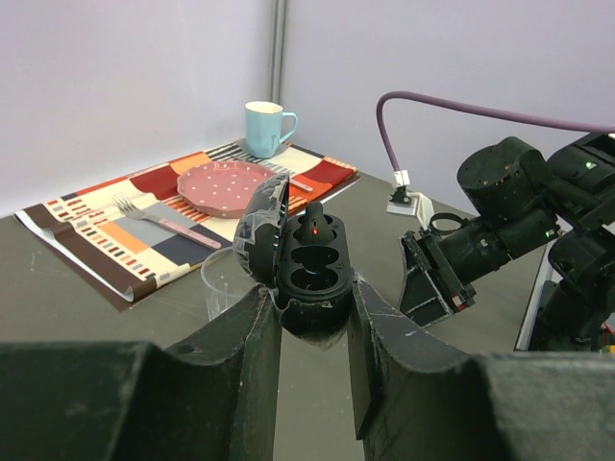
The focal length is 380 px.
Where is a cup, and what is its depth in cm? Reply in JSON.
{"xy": [263, 115], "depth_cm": 80.2}
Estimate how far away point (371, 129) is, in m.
0.88
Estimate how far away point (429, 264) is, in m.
0.41
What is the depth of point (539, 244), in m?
0.38
